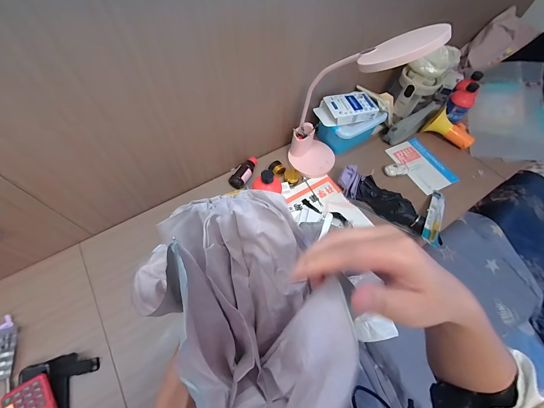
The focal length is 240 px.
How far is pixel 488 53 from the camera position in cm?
95.8

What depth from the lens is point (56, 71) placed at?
348mm

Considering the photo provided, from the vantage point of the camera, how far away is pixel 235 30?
0.443m

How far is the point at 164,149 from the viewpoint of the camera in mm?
546

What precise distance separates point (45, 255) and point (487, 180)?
126.5 cm

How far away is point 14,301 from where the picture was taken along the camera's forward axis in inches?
21.09

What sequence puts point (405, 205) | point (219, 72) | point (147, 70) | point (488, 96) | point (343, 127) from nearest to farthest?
point (147, 70) → point (219, 72) → point (405, 205) → point (343, 127) → point (488, 96)

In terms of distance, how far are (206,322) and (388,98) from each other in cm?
78.0

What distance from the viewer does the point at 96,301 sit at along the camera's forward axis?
0.545 metres

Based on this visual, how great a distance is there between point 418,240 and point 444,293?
0.532m

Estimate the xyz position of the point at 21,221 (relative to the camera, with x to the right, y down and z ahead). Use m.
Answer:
(-0.503, 0.035, 0.487)

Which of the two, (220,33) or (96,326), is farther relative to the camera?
(96,326)

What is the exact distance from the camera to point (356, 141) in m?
0.771

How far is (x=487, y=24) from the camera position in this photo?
3.153 feet

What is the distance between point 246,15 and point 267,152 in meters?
0.384

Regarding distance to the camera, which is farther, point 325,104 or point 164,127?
point 325,104

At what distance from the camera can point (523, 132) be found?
2.790 feet

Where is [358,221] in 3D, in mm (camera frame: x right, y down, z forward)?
(242, 48, 677)

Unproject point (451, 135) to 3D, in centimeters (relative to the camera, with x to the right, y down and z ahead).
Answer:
(60.1, -23.0, 81.0)

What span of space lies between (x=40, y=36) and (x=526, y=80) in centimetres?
138.1

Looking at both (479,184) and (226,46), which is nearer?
(226,46)

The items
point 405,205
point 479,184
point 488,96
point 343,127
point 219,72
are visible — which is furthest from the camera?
point 488,96

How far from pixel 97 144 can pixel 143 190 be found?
0.529ft
